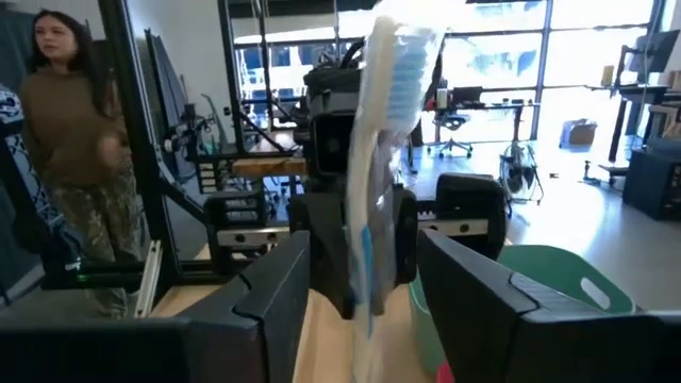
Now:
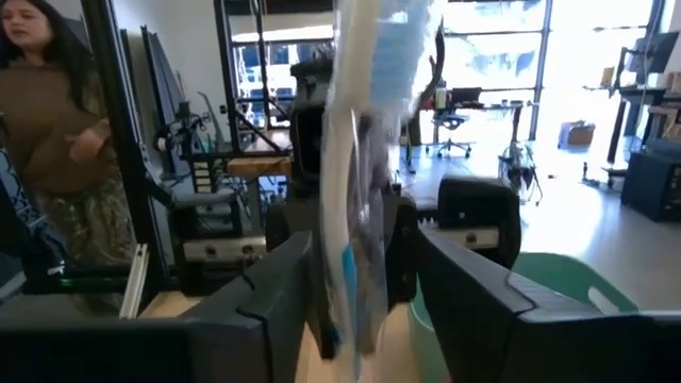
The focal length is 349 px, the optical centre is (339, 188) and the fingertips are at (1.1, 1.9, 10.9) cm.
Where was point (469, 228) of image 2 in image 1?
[463, 219]
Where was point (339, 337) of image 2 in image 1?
[358, 301]
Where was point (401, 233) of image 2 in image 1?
[404, 223]
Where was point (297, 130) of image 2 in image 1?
[315, 135]
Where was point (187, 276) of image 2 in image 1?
[216, 262]
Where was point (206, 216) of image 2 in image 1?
[235, 208]
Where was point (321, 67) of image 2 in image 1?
[335, 78]
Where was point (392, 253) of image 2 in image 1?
[397, 238]
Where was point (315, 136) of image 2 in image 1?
[329, 140]
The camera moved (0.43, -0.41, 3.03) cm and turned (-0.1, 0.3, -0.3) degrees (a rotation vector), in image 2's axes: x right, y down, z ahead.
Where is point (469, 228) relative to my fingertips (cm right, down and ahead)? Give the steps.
In image 1: (463, 219)
Lens distortion: small
With the camera's turn undone = (463, 219) rotated by (0.1, -0.3, 0.3) degrees = (461, 219)
Shift in y = 219 - 228 = -9 px, too small to triangulate
Depth by eye: about 18.8 cm
Right of the camera = (x - centre x) * depth / focal length = (469 - 339) * 18.8 / 349 = 7.0 cm
Down from the camera = (y - centre y) * depth / focal length = (228 - 188) * 18.8 / 349 = 2.2 cm
From the fingertips = (right, down, depth) - fingertips = (7.0, 2.2, 18.8) - (1.1, 1.9, 10.9) = (5.9, 0.3, 7.9) cm
Between the fingers? no
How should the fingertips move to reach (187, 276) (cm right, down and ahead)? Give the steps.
In image 1: (216, 262)
Lens distortion: small
With the camera's turn undone = (216, 262) rotated by (0.1, -0.3, 0.3) degrees = (214, 261)
Shift in x = 214 - 187 = 27 px
Pixels from centre = 214 - 339 = -125 px
Depth = (focal length * move right - pixels from centre * move ahead) / shift = (349 * 0.43 - (-125) * 3.03) / 27 = (150.07 - (-378.75)) / 27 = 528.82 / 27 = 19.6 cm
Right of the camera = (x - centre x) * depth / focal length = (187 - 339) * 19.6 / 349 = -8.5 cm
Down from the camera = (y - centre y) * depth / focal length = (276 - 188) * 19.6 / 349 = 4.9 cm
From the fingertips = (right, down, depth) - fingertips = (-8.5, 4.9, 19.6) - (1.1, 1.9, 10.9) = (-9.6, 3.0, 8.7) cm
Between the fingers? no
